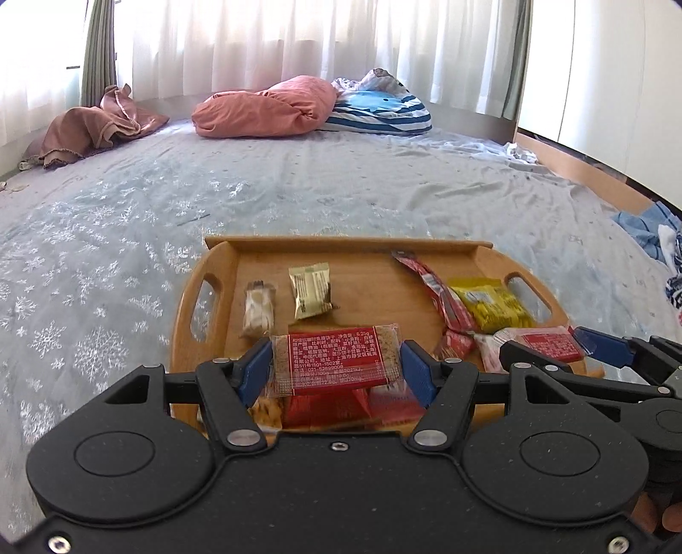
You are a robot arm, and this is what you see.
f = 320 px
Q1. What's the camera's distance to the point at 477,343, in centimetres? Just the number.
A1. 25.4

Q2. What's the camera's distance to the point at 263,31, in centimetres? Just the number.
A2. 121.1

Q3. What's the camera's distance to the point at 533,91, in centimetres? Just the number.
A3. 120.3

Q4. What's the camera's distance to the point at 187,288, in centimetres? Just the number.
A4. 24.5

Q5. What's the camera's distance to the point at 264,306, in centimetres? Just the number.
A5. 26.4

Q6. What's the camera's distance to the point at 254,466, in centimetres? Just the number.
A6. 5.1

